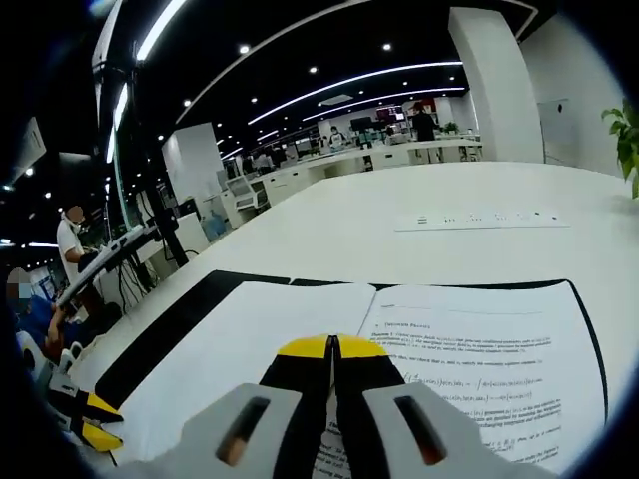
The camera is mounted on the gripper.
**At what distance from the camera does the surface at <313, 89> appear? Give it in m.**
Approximately 4.091 metres.

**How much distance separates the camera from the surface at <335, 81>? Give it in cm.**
Looks like 384.5 centimetres.

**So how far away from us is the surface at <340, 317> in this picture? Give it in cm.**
15.7 centimetres or so.

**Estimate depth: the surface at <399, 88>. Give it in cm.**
Estimated at 472.7 centimetres.

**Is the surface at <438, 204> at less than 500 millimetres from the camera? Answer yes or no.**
Yes.

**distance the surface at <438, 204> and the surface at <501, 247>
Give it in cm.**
approx 17.6 centimetres

